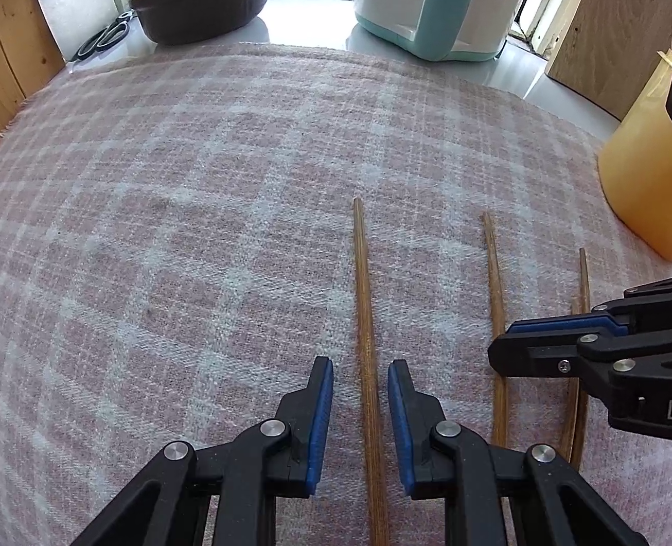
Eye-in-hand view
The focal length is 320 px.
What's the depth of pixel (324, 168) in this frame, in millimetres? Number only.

169

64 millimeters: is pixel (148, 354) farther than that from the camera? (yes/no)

yes

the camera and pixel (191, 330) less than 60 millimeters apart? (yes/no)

no

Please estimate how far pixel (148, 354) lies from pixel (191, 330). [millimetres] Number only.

25

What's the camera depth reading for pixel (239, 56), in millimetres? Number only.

221

